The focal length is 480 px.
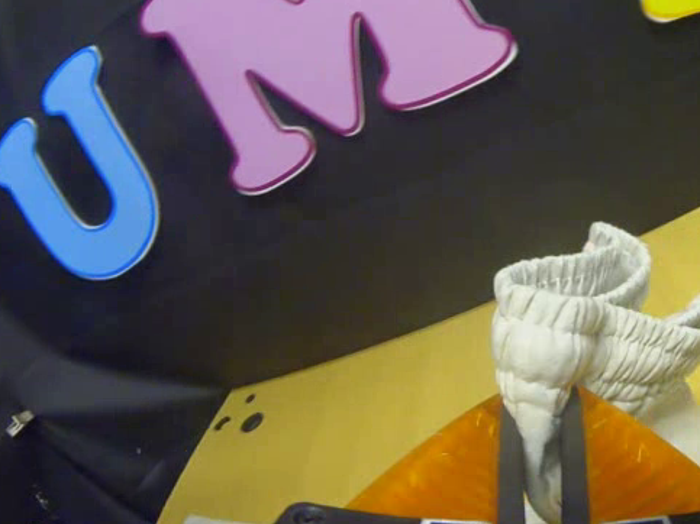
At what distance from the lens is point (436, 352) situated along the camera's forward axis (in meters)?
0.685

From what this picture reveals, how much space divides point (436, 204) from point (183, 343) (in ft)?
1.742

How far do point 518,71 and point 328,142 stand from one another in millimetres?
239

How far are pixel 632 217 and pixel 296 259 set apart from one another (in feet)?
1.604

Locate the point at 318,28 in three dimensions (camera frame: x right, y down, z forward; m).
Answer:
(-0.054, -0.272, 0.443)

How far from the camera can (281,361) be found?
81.8cm

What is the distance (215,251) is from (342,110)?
0.984ft

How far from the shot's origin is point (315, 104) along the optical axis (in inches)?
19.79

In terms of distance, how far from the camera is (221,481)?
73.1 centimetres

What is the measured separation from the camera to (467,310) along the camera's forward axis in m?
0.708

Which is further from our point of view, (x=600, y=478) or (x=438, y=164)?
(x=438, y=164)

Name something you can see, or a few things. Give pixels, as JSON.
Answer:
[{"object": "gathered elastic waist", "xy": [593, 323]}]

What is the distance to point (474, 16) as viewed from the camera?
0.419 m

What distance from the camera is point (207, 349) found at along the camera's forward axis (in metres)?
0.802

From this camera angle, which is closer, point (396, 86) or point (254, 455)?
point (396, 86)

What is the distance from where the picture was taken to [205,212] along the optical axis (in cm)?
62.0

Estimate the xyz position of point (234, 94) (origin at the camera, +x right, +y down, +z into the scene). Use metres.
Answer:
(-0.148, -0.205, 0.503)

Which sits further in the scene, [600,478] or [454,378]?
[454,378]
